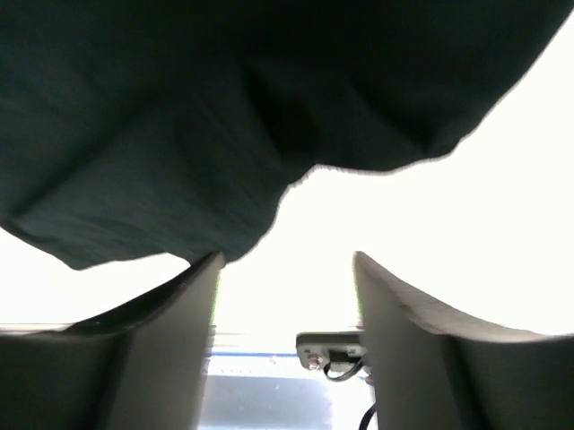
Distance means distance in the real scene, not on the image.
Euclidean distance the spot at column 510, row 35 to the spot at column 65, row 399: 0.14 m
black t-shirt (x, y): column 180, row 134
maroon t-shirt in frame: no
